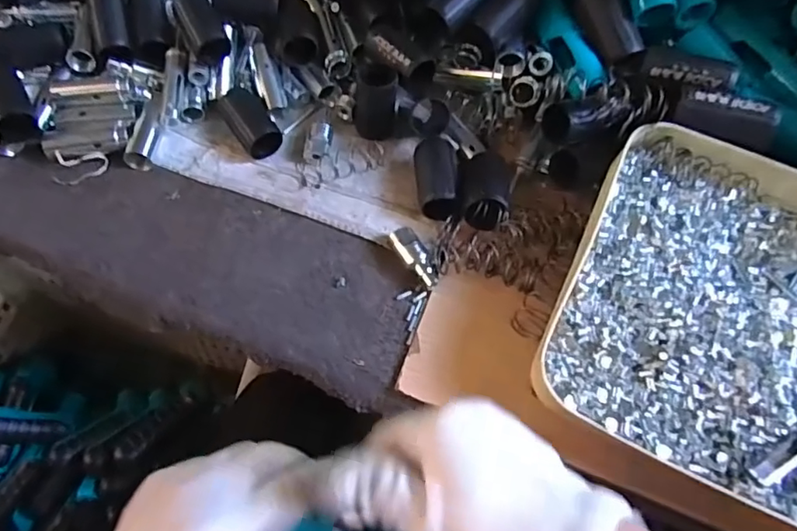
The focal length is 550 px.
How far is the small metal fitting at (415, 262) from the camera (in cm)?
42.0
